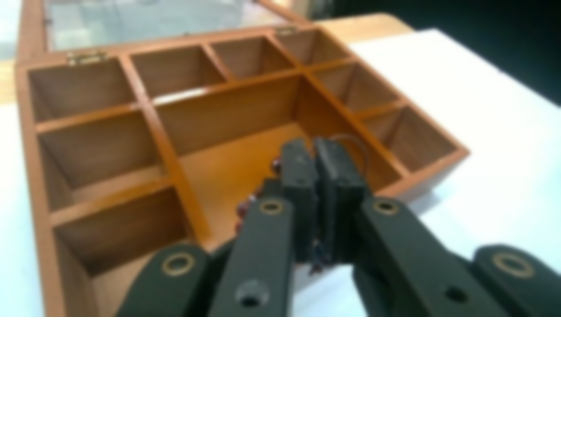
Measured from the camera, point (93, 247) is 15.4 cm away.
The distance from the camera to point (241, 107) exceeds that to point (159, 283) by 17.4 cm.
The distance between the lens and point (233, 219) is 20.0 cm.
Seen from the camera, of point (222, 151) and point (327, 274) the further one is point (222, 151).
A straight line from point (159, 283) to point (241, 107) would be 18.6 cm long.
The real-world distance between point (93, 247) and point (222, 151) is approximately 11.3 cm.
